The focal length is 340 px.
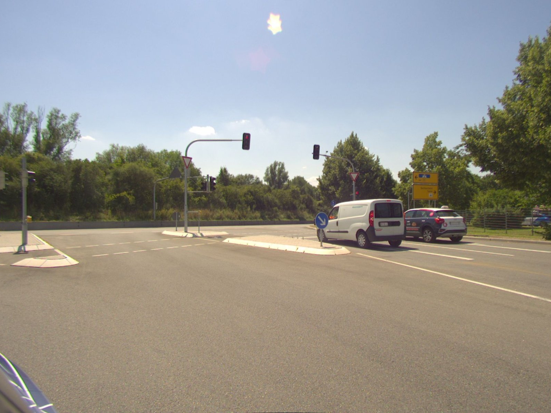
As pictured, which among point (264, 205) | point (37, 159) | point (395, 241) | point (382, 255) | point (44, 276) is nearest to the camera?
point (44, 276)

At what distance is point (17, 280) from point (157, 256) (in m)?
3.93

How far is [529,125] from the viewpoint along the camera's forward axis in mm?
14263

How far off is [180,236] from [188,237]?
1246mm

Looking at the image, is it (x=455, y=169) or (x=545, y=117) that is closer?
(x=545, y=117)

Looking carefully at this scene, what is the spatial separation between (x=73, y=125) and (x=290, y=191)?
142 ft

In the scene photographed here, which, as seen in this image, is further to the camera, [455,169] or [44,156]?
[44,156]

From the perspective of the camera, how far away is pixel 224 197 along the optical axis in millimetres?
60923

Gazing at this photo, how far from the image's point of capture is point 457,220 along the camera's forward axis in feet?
46.8

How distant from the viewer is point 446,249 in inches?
473

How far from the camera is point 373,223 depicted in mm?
12423

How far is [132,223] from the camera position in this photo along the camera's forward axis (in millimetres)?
42010

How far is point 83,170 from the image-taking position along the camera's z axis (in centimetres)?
4264

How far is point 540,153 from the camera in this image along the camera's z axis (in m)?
14.3

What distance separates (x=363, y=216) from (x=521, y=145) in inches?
322

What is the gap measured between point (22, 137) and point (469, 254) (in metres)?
50.2

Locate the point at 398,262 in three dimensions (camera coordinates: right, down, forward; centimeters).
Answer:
(324, 145, 895)

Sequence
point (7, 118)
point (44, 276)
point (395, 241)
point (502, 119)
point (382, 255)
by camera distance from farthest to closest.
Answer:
point (7, 118), point (502, 119), point (395, 241), point (382, 255), point (44, 276)

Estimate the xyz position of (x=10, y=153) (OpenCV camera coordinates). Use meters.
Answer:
(-27.60, -5.39, 37.11)

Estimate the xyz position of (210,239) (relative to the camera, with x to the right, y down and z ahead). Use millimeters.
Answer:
(-3157, 1585, 16968)

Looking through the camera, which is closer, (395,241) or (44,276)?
(44,276)

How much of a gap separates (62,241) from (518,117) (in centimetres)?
2140

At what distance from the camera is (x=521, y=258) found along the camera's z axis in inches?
369
